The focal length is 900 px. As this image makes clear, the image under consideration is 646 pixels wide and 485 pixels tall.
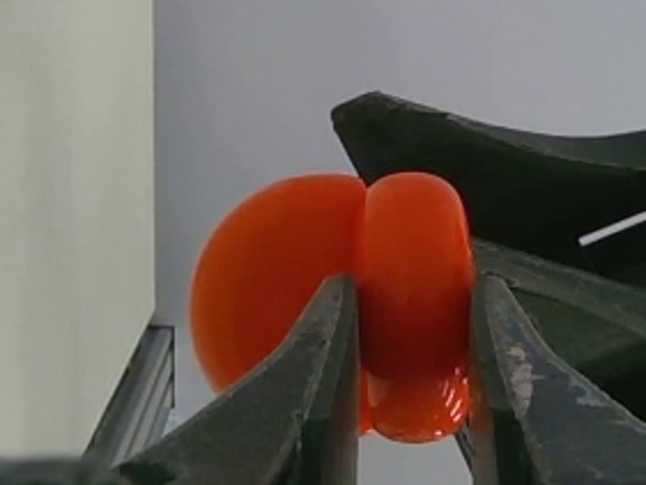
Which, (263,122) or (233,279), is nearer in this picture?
(233,279)

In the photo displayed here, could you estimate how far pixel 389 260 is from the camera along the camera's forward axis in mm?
144

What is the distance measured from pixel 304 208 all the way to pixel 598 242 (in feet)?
0.43

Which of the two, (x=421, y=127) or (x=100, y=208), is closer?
(x=421, y=127)

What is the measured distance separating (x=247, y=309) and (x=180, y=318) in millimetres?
656

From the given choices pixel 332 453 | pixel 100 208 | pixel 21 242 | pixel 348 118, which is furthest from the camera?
pixel 100 208

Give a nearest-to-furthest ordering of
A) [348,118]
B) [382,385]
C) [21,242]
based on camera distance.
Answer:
[382,385] → [348,118] → [21,242]

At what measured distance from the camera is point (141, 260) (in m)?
0.68

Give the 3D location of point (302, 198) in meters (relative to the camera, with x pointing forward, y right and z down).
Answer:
(0.165, -0.003, -0.008)

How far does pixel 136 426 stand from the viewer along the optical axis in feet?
2.15

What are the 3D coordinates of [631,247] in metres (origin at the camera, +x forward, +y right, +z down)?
(0.257, 0.091, 0.001)

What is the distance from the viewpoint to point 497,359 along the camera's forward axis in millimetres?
102

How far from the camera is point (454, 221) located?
150mm

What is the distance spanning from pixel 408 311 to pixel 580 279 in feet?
0.20

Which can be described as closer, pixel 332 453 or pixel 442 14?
pixel 332 453

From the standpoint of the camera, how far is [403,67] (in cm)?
73.1

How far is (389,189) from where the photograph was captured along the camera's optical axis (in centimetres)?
15.4

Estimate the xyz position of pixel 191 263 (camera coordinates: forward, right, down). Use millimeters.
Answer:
(787, -110, 16)

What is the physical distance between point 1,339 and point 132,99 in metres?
0.26

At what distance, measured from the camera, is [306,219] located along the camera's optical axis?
0.534ft

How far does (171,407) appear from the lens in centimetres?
80.0

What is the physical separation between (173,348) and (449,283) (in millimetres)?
691
